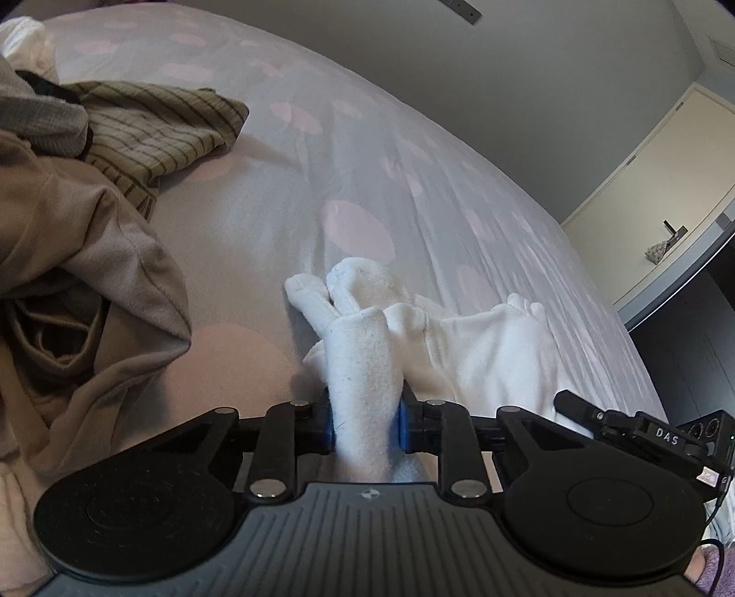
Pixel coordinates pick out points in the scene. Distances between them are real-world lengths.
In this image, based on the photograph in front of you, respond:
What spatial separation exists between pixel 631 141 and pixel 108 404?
9.091ft

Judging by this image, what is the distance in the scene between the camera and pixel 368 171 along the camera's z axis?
36.4 cm

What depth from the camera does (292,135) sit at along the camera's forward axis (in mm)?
316

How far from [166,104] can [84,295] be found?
0.194m

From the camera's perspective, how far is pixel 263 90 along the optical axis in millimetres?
359

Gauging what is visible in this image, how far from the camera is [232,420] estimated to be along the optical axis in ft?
0.277

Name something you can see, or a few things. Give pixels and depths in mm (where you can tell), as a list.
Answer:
- bedspread (413,152)
- white garment (486,348): 226 mm
- cream door (643,183): 1641 mm
- beige garment (92,256): 78 mm

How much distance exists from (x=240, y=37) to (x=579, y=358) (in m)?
0.861

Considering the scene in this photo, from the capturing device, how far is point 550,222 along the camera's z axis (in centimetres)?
108.2

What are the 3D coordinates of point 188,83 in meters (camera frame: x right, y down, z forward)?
(-0.194, -0.241, 0.272)

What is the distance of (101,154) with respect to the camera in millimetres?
141

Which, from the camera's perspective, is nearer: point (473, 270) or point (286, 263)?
point (286, 263)

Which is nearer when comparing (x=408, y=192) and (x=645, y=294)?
(x=408, y=192)

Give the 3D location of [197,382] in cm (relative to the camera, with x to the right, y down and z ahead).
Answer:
(-7.3, 3.2, 13.1)

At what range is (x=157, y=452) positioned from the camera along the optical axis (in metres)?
0.066

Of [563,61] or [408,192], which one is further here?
[563,61]

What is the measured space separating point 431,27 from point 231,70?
1491mm

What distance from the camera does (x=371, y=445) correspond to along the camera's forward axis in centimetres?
10.8
